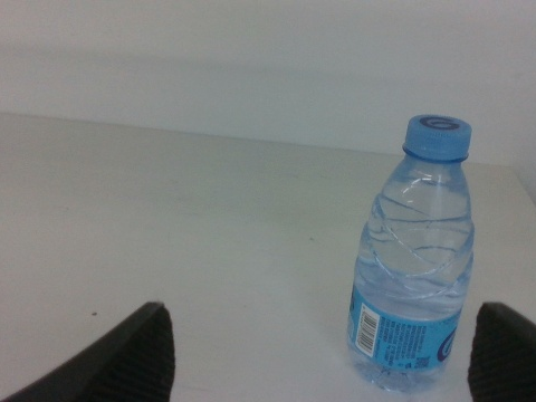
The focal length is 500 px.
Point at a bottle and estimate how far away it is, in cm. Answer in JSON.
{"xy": [414, 258], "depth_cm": 26.0}
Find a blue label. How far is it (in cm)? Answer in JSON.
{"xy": [407, 345], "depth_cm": 27.8}
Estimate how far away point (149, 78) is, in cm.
62.7
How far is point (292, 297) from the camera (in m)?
0.380
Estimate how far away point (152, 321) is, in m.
0.105
